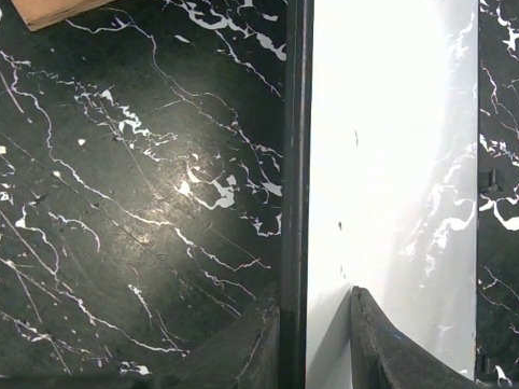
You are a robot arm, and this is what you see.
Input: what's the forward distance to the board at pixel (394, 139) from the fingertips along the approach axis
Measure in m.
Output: 0.054
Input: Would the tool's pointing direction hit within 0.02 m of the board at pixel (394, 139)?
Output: No
